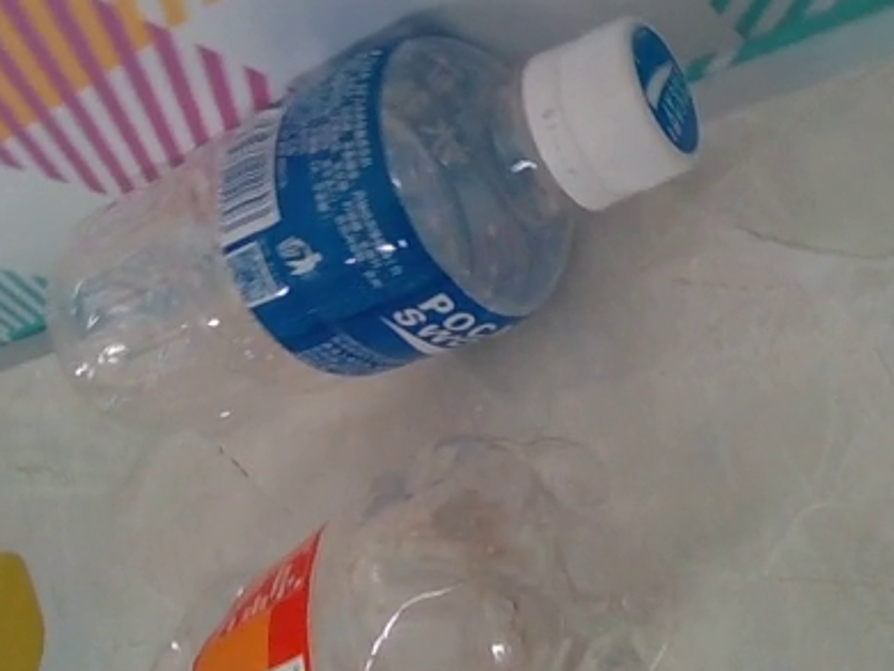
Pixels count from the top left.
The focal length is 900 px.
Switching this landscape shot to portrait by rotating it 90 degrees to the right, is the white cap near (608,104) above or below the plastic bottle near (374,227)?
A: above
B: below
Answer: B: below
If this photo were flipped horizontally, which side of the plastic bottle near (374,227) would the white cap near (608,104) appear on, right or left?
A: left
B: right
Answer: A: left
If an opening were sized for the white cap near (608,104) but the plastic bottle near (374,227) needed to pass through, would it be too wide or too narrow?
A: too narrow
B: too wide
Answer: A: too narrow
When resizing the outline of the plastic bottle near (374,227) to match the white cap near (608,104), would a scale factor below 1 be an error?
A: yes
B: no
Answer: B: no
